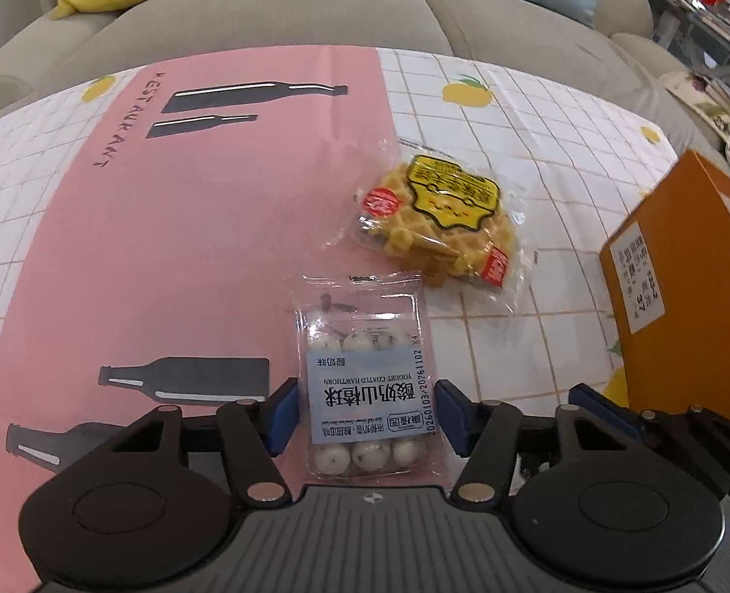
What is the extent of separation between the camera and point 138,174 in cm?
22.7

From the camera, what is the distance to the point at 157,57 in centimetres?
34.1

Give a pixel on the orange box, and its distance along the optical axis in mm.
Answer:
[678, 289], 148 mm

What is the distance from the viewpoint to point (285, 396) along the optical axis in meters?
0.12

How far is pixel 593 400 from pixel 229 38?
1.778ft

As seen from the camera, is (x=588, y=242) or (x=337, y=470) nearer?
(x=337, y=470)

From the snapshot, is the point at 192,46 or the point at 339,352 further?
the point at 192,46

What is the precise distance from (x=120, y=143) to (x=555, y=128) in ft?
1.42

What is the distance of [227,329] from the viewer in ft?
0.58

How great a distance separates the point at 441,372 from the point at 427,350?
0.045ft

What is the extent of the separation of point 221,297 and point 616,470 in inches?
7.49

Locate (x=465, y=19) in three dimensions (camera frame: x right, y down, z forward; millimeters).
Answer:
(174, -491, 474)

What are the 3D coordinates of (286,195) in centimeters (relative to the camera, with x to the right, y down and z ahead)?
(-5.2, -6.6, 22.5)

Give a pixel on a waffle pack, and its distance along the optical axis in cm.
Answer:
(440,212), 19.3 cm

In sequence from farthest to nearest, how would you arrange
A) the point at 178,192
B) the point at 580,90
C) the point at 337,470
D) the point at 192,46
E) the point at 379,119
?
the point at 580,90 → the point at 192,46 → the point at 379,119 → the point at 178,192 → the point at 337,470

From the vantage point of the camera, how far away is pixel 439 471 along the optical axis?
0.15 metres

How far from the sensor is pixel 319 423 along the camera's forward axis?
0.13 metres

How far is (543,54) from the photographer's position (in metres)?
0.44

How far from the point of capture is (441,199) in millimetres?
198
